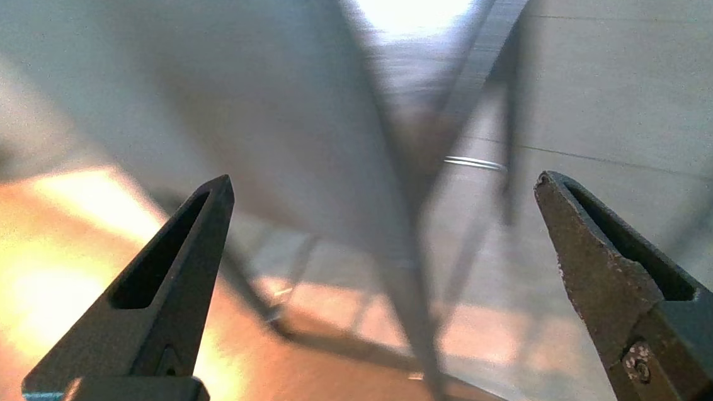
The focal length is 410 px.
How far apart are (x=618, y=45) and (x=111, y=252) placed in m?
1.566

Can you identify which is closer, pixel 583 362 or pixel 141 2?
pixel 141 2

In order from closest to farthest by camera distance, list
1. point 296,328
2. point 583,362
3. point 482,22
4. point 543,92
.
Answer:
point 482,22 < point 583,362 < point 296,328 < point 543,92

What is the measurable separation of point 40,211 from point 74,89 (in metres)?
1.303

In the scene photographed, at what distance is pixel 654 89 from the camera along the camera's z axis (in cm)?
102.9

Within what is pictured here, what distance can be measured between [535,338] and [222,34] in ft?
2.489

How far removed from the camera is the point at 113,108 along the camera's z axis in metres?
0.303

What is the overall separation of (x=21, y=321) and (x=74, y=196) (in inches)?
16.88

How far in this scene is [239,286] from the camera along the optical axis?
675 millimetres

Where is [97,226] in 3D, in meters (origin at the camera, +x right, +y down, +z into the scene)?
(-0.777, 0.078, 1.206)

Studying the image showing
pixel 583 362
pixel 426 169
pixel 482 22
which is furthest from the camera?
pixel 583 362

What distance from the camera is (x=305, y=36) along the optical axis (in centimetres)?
16.3

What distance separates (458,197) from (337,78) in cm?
83.4

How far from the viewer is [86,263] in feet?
3.691

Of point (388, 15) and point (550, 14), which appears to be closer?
point (388, 15)

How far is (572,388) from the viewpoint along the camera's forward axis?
67.7 cm

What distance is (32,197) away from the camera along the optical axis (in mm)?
1366

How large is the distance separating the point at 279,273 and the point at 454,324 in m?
0.418

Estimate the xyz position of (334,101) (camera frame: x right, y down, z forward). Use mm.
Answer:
(-10, -46, 191)

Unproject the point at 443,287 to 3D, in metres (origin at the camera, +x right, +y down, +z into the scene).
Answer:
(0.182, 0.184, 0.849)

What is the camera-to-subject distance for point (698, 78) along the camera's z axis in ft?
3.330

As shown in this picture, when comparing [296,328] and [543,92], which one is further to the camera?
[543,92]

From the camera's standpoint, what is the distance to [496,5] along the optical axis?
1.342ft
